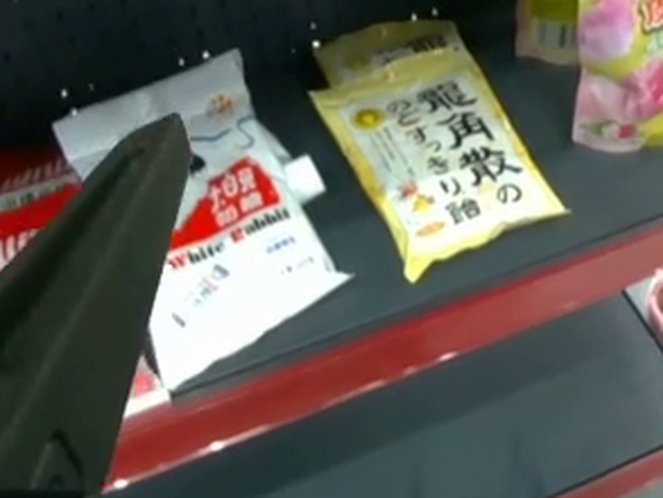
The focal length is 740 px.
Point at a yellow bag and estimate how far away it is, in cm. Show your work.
Position in the image: (458, 189)
Endpoints: (368, 190), (506, 117)
Apparent size = sqrt((506 - 368)**2 + (190 - 117)**2) = 156 px
True size ~ 12.6 cm
Depth = focal length * true size / apparent size = 740 * 12.6 / 156 = 59.8 cm
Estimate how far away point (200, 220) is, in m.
0.510
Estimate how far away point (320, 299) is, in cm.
50.7
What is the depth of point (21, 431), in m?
0.071
